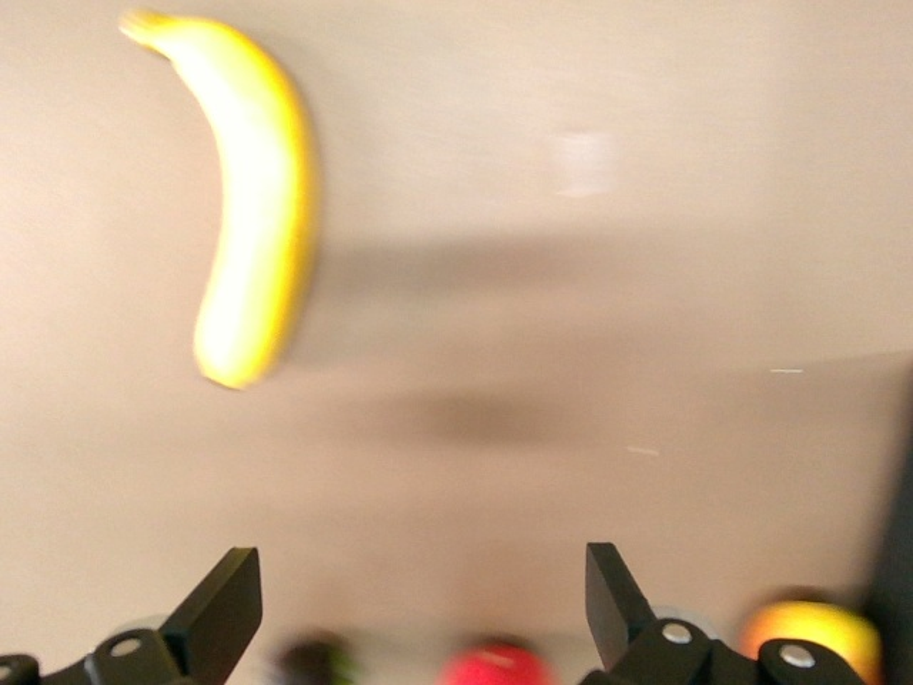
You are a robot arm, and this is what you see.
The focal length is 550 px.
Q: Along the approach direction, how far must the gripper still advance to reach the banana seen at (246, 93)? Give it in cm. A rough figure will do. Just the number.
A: 12
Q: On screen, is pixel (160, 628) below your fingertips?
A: yes
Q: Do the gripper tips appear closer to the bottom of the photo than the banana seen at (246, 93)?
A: yes
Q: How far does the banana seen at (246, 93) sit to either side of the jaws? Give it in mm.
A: 93 left
